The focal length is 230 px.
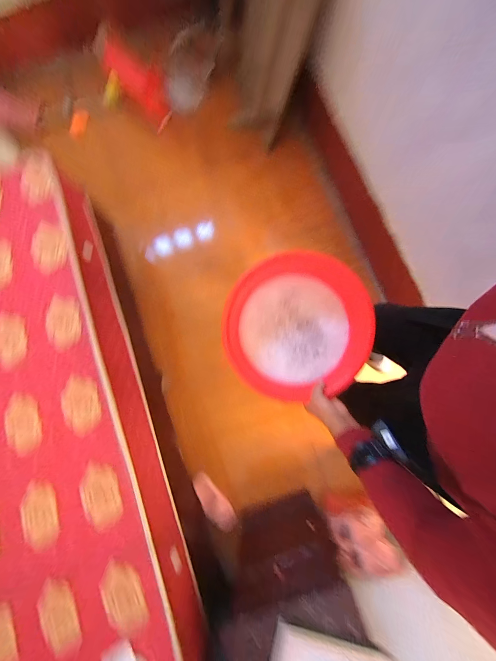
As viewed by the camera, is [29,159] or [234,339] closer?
[234,339]

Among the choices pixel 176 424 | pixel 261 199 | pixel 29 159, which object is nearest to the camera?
pixel 29 159

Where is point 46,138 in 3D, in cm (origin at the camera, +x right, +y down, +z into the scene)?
(-131.4, -125.4, 150.7)

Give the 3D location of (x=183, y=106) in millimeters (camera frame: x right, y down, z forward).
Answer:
(-431, -1490, 1537)

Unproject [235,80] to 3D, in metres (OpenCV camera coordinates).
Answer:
(-0.081, -1.550, 1.437)

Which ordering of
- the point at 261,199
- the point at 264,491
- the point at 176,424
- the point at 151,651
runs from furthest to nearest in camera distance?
the point at 261,199, the point at 176,424, the point at 264,491, the point at 151,651

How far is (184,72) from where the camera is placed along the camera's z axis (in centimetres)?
135.6

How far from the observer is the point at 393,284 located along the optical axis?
132.3 cm

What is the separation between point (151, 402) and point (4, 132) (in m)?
1.909

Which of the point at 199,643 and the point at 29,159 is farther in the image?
the point at 29,159

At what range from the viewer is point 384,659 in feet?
2.025

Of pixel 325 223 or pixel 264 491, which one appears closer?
pixel 264 491

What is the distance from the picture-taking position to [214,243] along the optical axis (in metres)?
1.486

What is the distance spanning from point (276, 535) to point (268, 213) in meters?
1.678

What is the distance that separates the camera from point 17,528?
725 mm

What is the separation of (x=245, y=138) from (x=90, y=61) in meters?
0.909

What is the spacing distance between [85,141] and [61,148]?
15.5cm

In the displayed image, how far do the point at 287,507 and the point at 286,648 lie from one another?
459 millimetres

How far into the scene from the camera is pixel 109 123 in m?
1.517

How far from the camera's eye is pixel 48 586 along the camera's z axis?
70.5 cm

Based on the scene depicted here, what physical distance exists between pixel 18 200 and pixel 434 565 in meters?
1.518

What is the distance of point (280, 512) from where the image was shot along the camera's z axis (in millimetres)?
1085

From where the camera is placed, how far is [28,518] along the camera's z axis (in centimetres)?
73.1
